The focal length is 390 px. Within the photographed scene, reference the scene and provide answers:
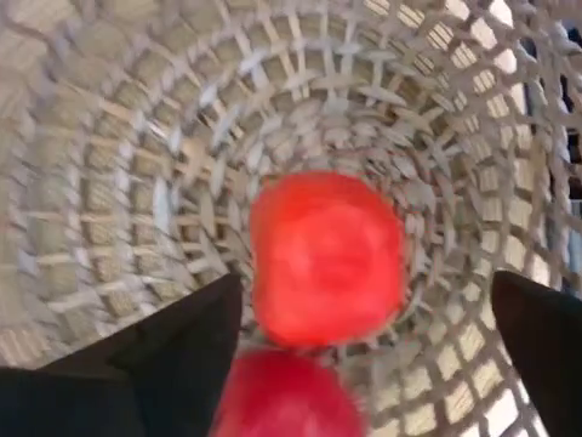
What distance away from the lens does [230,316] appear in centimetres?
9.7

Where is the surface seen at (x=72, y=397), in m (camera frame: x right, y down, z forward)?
(-0.026, 0.022, 0.050)

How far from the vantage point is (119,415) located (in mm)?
58

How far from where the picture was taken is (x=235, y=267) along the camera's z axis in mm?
209

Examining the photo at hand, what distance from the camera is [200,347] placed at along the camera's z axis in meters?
0.082

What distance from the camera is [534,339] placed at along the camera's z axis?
81mm

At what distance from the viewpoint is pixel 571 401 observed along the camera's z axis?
7.0 cm

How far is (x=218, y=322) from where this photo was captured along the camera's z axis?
9.0 centimetres

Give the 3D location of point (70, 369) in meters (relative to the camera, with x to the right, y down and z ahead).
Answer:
(-0.033, 0.023, 0.062)

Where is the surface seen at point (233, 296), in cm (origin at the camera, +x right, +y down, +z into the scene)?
(-1.4, 1.9, 9.9)

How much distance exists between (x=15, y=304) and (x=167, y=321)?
0.167 m

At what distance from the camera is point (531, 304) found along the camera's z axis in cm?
8.2

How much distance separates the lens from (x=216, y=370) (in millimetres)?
90
